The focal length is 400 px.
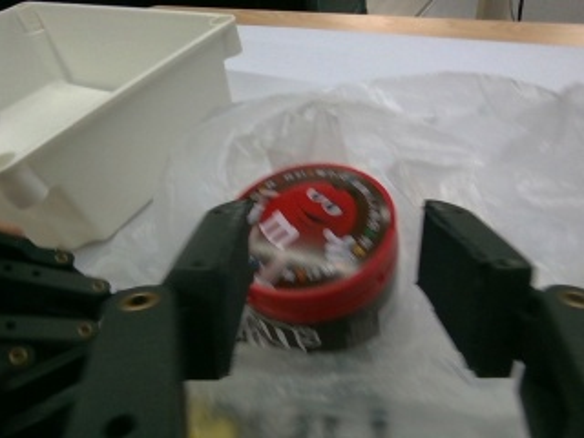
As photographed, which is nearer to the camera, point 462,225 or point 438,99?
point 462,225

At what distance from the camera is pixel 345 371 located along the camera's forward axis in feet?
0.51

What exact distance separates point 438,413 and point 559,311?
0.10 m

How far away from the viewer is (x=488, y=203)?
0.22 meters

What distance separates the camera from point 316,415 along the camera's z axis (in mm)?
157

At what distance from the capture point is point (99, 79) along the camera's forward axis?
43.2 centimetres

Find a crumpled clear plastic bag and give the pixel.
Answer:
(548, 165)

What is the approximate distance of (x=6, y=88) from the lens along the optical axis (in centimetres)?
42.9

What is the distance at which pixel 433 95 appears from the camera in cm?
30.2

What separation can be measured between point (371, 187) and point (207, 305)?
3.56 inches

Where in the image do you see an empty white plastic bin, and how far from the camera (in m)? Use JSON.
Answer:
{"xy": [62, 90], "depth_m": 0.453}

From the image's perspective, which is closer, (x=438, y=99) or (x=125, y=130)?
(x=125, y=130)

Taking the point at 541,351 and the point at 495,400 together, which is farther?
the point at 495,400

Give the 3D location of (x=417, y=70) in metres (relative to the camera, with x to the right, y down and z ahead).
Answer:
(0.110, -0.131, 0.342)

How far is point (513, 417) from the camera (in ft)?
0.46

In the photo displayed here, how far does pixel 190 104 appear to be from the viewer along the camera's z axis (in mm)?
283

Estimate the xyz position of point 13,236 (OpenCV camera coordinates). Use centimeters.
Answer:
(-11.9, 0.7, 17.6)

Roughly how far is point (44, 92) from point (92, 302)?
1.258 ft
